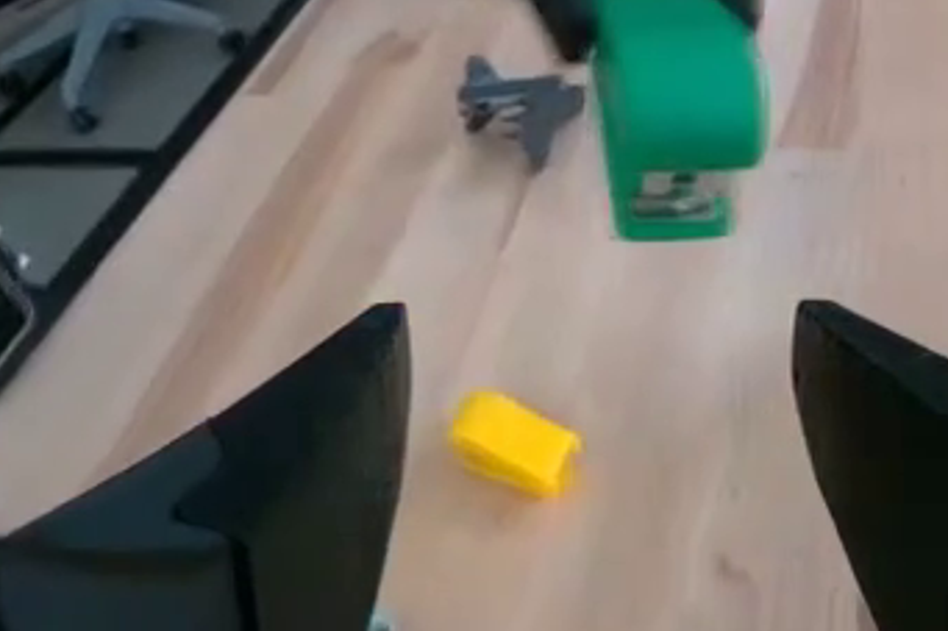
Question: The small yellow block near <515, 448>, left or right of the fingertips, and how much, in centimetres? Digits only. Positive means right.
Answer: -1.7

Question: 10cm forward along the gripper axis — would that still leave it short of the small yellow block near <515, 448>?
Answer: Yes

